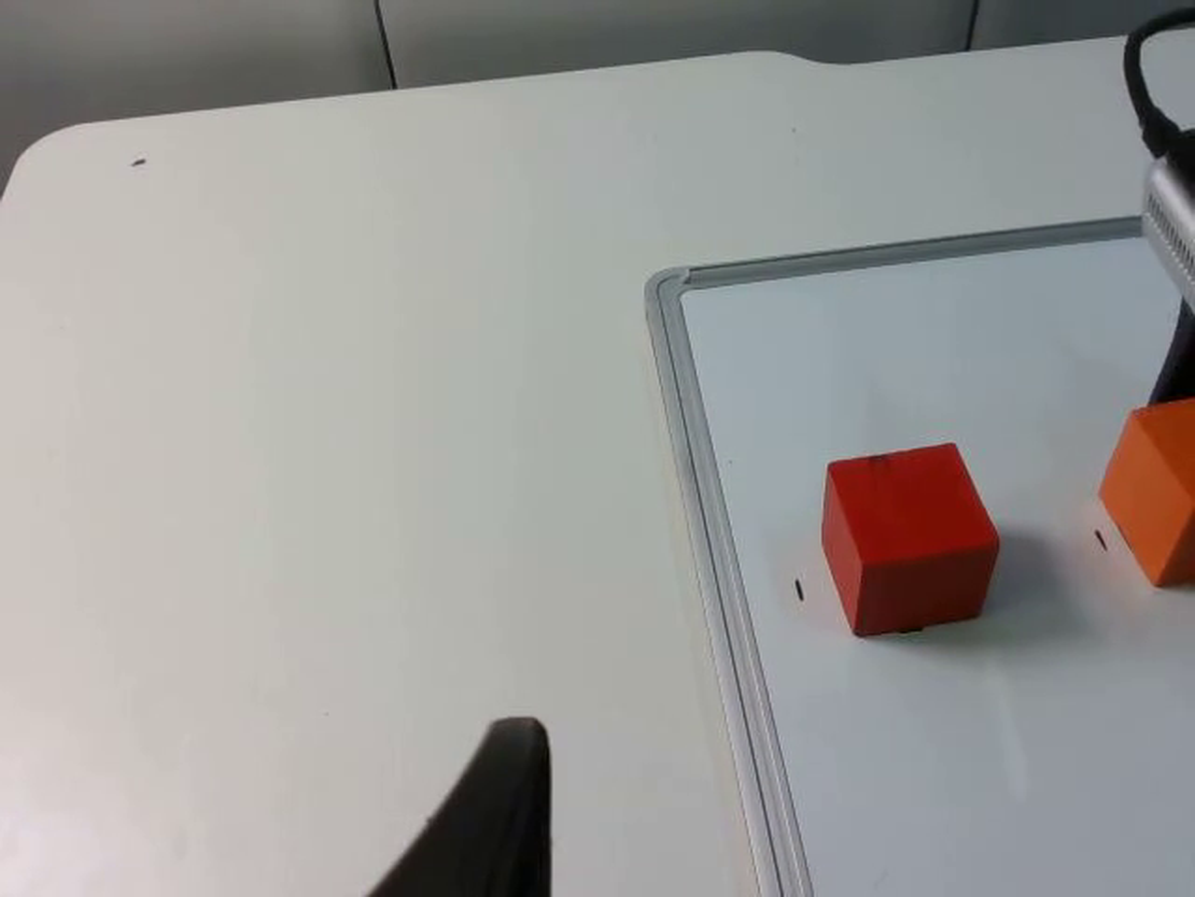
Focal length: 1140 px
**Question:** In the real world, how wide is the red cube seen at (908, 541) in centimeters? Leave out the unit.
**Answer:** 6.8

